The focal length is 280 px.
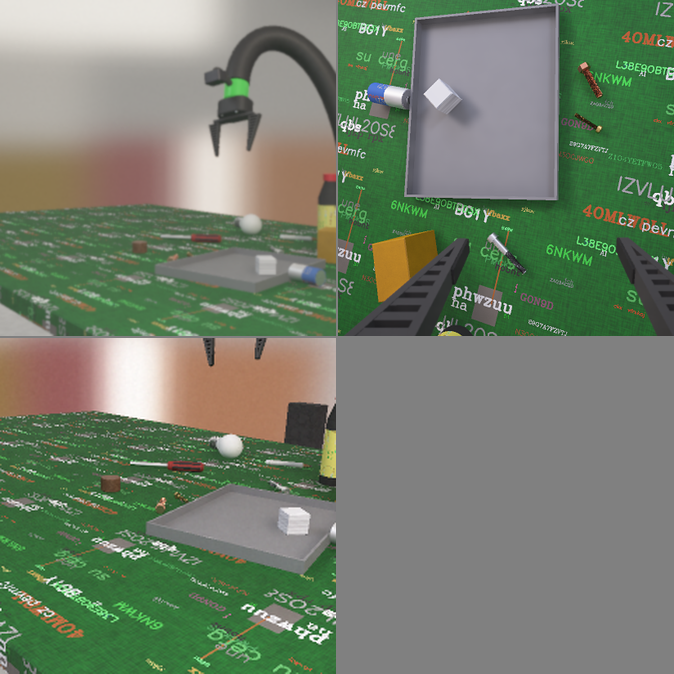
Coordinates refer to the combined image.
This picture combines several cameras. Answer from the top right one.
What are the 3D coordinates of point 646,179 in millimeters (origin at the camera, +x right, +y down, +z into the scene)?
(153, 13, 293)

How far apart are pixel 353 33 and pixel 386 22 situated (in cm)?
5.3

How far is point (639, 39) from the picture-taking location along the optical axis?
30.5 centimetres

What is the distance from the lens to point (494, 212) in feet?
1.12

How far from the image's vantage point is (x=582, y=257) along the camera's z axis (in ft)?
1.01

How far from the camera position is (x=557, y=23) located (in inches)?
12.59

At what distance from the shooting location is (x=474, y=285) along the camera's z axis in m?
0.34

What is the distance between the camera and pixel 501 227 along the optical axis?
33.7 cm

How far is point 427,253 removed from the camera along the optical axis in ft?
1.11

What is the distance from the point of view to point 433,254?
0.35m

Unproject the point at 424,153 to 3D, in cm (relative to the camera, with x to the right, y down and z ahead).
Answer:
(-10.1, -1.8, 37.0)

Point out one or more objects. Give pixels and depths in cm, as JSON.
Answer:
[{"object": "cube", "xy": [442, 97], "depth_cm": 33.8}, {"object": "tray", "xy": [491, 108], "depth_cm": 34.8}, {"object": "block", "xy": [401, 260], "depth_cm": 30.6}, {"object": "bolt", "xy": [505, 251], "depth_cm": 32.4}]
